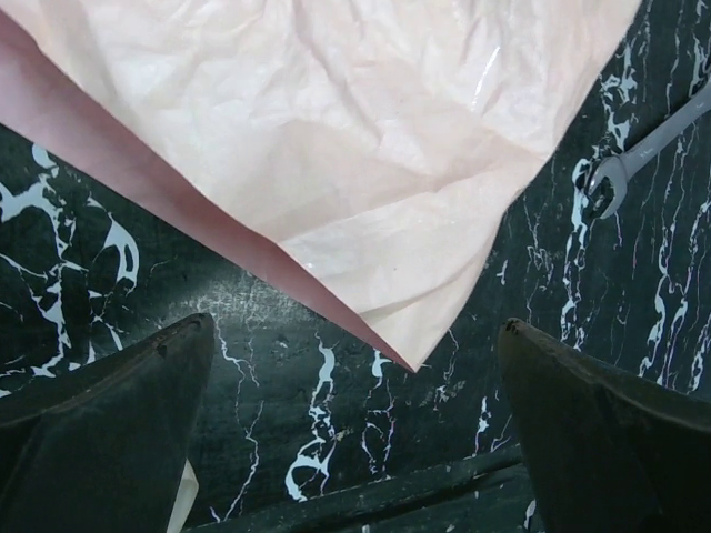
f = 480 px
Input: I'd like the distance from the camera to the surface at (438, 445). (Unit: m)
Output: 0.313
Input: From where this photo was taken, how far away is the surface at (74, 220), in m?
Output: 0.185
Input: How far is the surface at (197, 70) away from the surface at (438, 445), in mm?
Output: 260
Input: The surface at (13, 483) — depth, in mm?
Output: 66
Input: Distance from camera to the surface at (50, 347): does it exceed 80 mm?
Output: yes
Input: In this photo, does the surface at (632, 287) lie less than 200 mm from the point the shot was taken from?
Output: no
